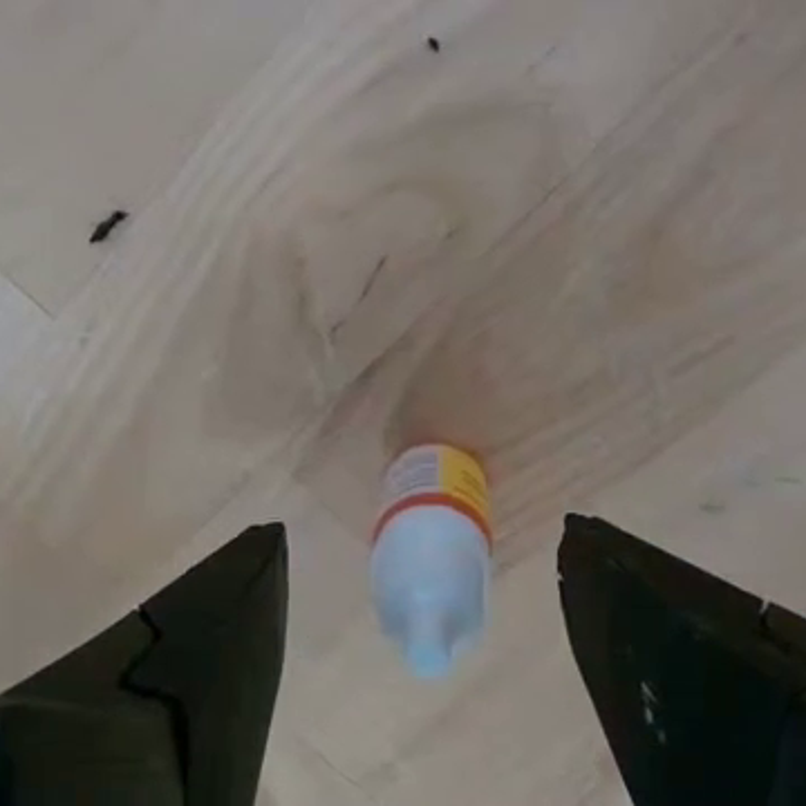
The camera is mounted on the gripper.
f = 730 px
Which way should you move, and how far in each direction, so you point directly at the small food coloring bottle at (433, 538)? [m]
Right 0.002 m, down 0.000 m.

